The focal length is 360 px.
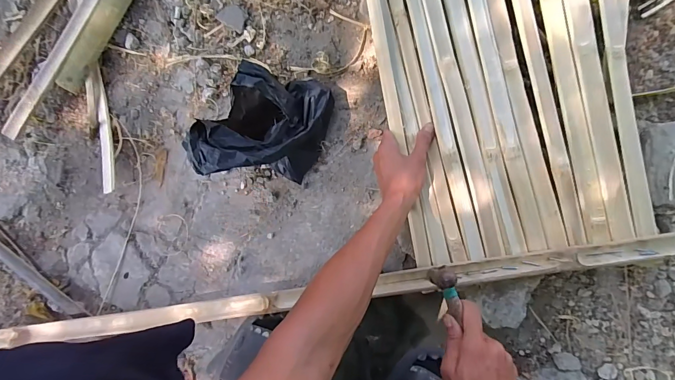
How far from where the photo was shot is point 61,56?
2.153 feet

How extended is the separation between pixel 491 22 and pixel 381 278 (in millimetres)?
433

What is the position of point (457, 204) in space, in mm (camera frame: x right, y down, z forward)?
(188, 22, 558)

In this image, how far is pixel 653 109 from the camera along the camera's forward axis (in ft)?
1.97

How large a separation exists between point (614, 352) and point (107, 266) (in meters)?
0.91

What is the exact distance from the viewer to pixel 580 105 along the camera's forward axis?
542mm

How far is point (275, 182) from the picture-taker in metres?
0.65

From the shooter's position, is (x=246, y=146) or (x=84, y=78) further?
(x=84, y=78)

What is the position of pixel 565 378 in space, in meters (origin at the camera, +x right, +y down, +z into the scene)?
(0.372, 0.307, 0.581)

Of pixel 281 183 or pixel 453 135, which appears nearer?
pixel 453 135

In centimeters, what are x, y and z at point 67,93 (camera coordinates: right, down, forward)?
(-52.2, -18.6, 68.9)

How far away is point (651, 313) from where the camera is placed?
1.917 feet

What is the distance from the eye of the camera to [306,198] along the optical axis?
64.2cm

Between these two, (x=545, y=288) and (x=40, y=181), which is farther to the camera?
(x=40, y=181)

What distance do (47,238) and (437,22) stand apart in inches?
32.47

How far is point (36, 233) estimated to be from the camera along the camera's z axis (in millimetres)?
705

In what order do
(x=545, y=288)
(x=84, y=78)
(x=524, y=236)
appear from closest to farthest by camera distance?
(x=524, y=236) → (x=545, y=288) → (x=84, y=78)

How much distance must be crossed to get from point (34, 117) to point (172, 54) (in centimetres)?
29.9

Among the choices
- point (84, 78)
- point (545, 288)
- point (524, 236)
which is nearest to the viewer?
point (524, 236)

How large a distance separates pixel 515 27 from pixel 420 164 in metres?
0.26

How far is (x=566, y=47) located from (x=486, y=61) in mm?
121

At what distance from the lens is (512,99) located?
0.55 metres

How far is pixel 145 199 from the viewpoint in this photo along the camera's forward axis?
0.69 metres
